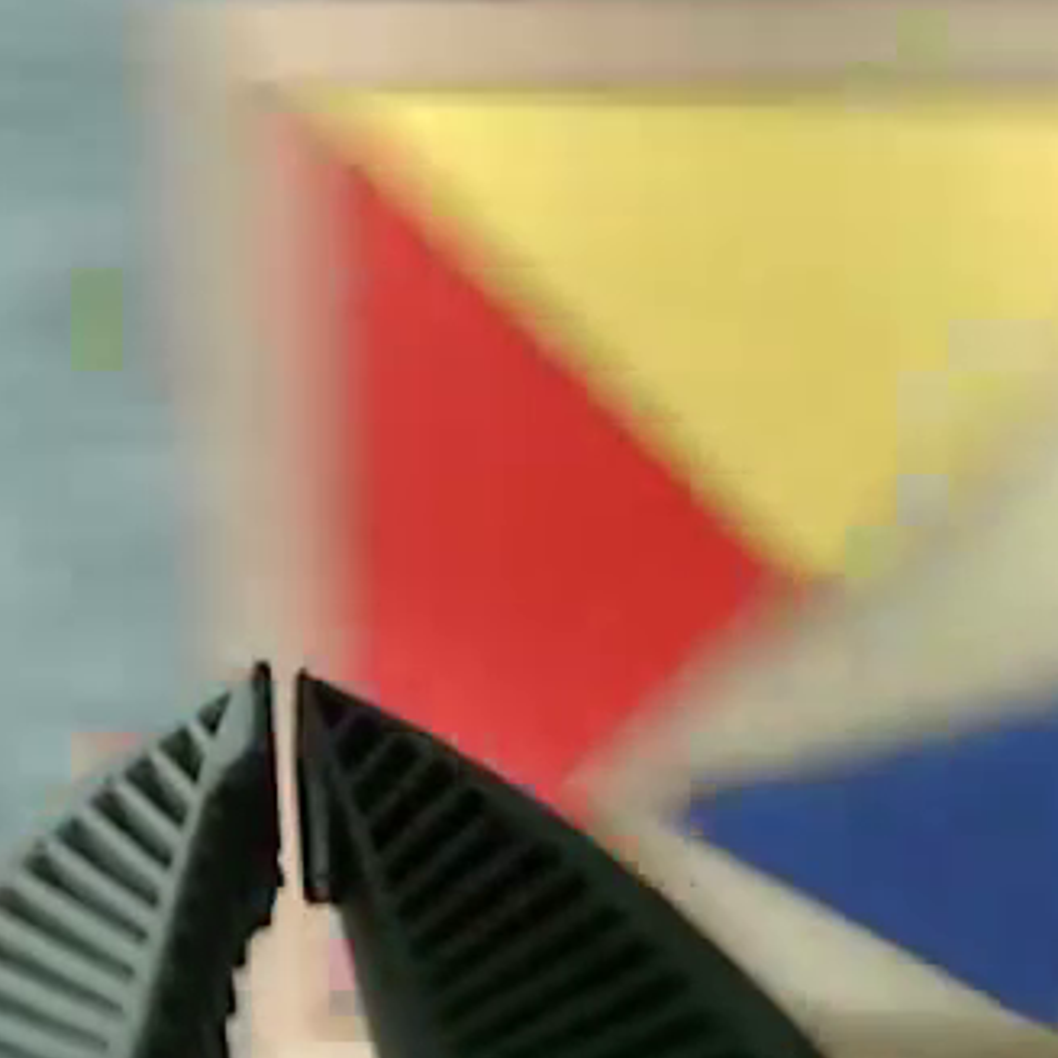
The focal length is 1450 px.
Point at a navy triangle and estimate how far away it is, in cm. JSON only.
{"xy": [985, 820], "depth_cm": 16.3}
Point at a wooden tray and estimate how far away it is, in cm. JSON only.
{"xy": [756, 30], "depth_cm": 14.9}
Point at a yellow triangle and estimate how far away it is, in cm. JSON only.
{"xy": [791, 272], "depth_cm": 15.1}
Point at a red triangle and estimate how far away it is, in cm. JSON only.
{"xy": [495, 559], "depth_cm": 15.5}
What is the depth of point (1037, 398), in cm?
15.9
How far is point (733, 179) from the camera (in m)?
0.150
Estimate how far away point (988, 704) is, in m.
0.162
